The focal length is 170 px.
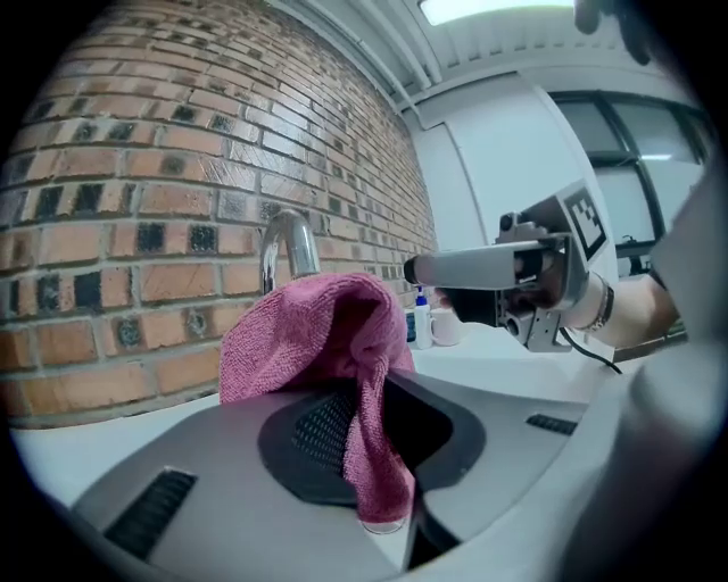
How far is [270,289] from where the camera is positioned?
205 millimetres

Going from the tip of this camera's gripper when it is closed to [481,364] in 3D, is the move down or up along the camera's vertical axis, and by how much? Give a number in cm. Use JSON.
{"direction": "down", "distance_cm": 10.8}

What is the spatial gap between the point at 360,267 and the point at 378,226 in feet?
0.682

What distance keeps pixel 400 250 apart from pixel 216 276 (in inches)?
26.36

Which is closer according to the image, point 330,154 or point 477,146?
point 330,154

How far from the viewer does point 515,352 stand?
0.310m

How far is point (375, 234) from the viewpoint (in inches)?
22.98

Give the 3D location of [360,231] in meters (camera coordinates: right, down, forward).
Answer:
(-0.019, -0.180, 0.512)

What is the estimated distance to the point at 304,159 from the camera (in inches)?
13.80

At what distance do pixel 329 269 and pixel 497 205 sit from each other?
4.767 ft

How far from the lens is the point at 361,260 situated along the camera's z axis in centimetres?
50.4

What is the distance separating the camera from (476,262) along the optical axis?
0.326 feet

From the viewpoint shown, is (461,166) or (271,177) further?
(461,166)

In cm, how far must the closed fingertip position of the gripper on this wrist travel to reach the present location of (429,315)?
36.8

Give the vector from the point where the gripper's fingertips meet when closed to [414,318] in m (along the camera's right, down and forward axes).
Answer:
(0.124, 0.027, 0.346)

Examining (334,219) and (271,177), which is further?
(334,219)

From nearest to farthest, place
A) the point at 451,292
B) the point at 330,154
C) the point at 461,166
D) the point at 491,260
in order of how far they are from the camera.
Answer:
1. the point at 491,260
2. the point at 451,292
3. the point at 330,154
4. the point at 461,166

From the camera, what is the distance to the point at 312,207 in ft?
1.208

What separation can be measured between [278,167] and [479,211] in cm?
143.7

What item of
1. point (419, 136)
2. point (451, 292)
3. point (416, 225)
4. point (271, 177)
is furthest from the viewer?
point (419, 136)

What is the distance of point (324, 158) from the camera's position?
16.01 inches

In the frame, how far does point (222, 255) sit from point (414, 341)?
518 millimetres

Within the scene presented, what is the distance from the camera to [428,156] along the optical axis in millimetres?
1335

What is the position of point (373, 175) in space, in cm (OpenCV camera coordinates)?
(3.0, -46.2, 62.0)

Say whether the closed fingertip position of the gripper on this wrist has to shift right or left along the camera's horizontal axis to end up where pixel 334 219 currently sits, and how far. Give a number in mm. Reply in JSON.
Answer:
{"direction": "left", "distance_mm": 90}

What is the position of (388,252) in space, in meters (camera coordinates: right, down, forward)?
(0.086, -0.141, 0.648)

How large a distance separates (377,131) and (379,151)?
0.559 feet
